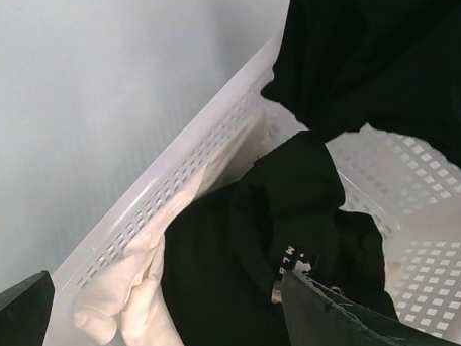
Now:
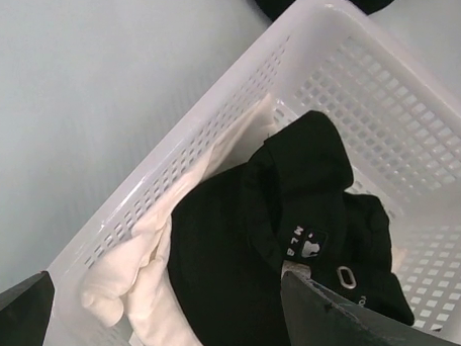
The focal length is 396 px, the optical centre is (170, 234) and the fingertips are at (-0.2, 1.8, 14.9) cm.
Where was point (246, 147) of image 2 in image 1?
[240, 164]
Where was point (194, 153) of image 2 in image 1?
[187, 172]
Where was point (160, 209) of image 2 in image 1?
[153, 228]
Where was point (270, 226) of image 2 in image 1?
[260, 249]
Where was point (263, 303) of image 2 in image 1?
[254, 322]
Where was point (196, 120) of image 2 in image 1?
[187, 141]
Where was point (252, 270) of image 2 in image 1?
[243, 290]
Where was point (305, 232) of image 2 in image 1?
[297, 251]
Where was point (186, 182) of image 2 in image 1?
[179, 201]
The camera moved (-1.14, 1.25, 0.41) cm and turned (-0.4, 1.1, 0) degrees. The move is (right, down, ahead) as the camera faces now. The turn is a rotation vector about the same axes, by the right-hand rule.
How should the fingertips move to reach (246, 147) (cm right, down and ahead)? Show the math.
Same point in image 1: (240, 164)
Lens distortion: small, but the shift is too small to rely on once the turn is undone
Estimated depth ≈ 37.0 cm
Right of the camera = (x - centre x) · depth / focal length = (246 - 170) · 37.0 / 396 = 7.1 cm
Down from the camera = (y - centre y) · depth / focal length = (147 - 234) · 37.0 / 396 = -8.1 cm
Offset = (right, down, depth) - fingertips = (7.1, -8.1, 37.0) - (-0.2, 1.8, 14.9) = (7.3, -9.9, 22.1) cm
If I closed now, would that point be between the fingertips? no
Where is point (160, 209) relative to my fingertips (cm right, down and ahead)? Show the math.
Same point in image 1: (153, 228)
Lens distortion: small
Corrected for the turn = (153, 228) rotated by (0.4, -1.1, 0) degrees = (145, 225)
Parallax in y = 225 - 209 = 16 px
Pixels from centre = 225 - 234 = -9 px
Depth = (focal length · move down - pixels from centre · move ahead) / parallax = (396 · 1.25 - (-9) · 0.41) / 16 = (495 - (-3.69)) / 16 = 498.69 / 16 = 31.2 cm
Right of the camera = (x - centre x) · depth / focal length = (160 - 170) · 31.2 / 396 = -0.8 cm
Down from the camera = (y - centre y) · depth / focal length = (209 - 234) · 31.2 / 396 = -2.0 cm
Offset = (right, down, depth) - fingertips = (-0.8, -2.0, 31.2) - (-0.2, 1.8, 14.9) = (-0.6, -3.8, 16.3) cm
If I closed now, would that point be between the fingertips? no
